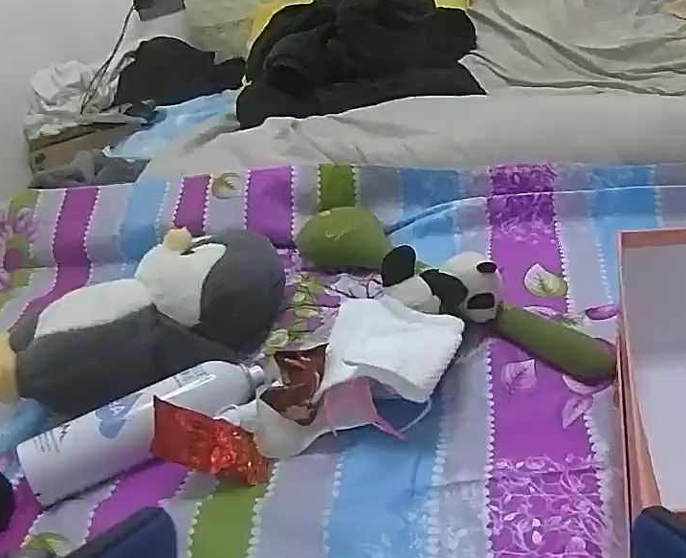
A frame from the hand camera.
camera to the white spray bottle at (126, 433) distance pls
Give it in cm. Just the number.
57.1
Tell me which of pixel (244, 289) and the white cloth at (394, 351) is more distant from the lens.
pixel (244, 289)
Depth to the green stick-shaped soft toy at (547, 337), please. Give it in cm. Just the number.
58.4
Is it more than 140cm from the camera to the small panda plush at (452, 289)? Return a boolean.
False
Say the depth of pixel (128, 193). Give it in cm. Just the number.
100.4
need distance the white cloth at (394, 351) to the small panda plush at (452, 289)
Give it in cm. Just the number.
10.6
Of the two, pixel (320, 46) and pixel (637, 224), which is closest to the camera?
pixel (637, 224)
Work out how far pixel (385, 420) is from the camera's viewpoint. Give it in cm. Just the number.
55.1
